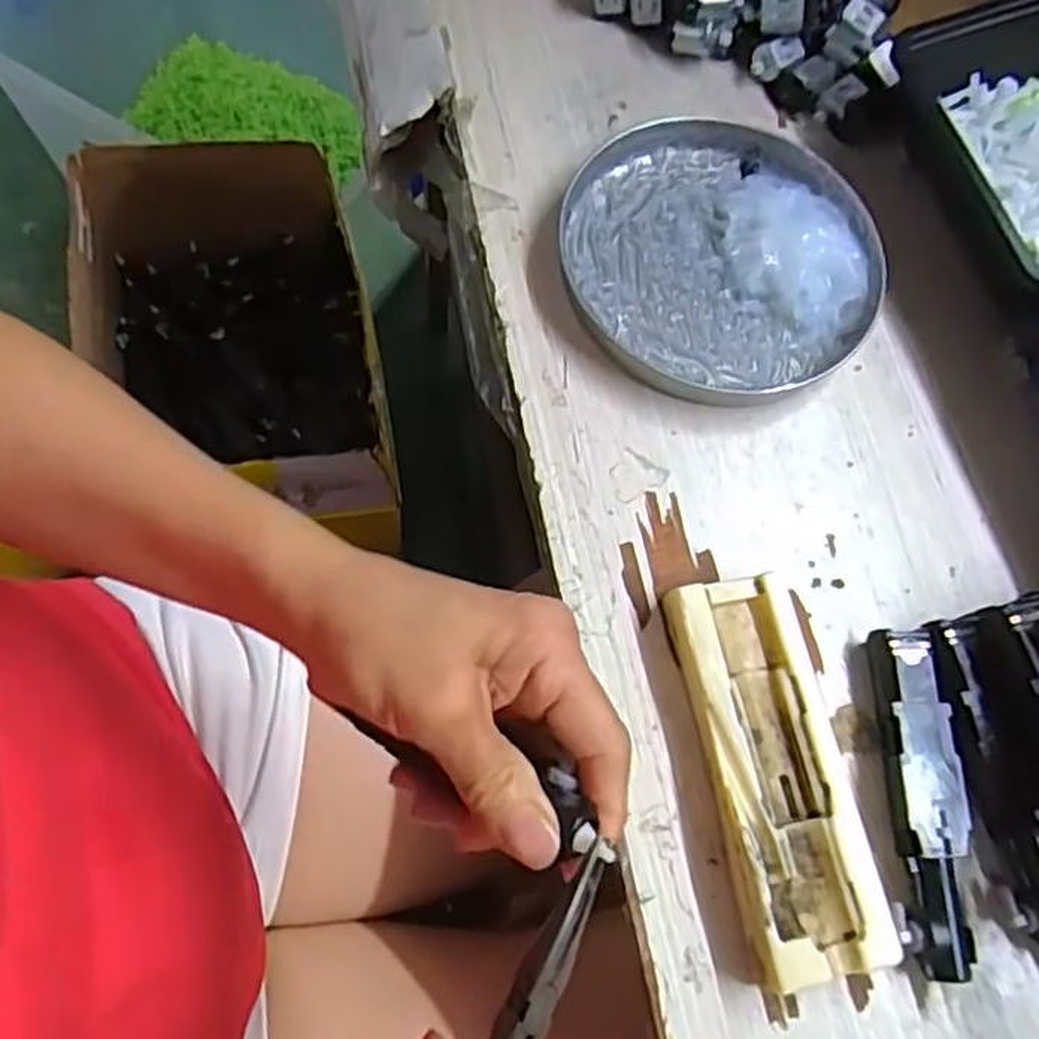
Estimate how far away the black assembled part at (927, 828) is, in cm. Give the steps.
Edge pixels: (904, 632), (952, 983)
True size ≈ 13.0 cm
Apparent size = sqrt((952 - 904)^2 + (983 - 632)^2) = 354 px
Focal length ≈ 850 px
Distance = focal length * true size / apparent size = 850 * 13.0 / 354 = 31.2 cm
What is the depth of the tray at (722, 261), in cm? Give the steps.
Edge pixels: (558, 261), (886, 261)
True size ≈ 15.1 cm
Apparent size = 886 - 558 = 328 px
Distance = focal length * true size / apparent size = 850 * 15.1 / 328 = 39.1 cm
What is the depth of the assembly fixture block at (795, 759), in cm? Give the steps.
Edge pixels: (715, 581), (837, 977)
True size ≈ 15.0 cm
Apparent size = sqrt((837 - 715)^2 + (977 - 581)^2) = 414 px
Distance = focal length * true size / apparent size = 850 * 15.0 / 414 = 30.8 cm
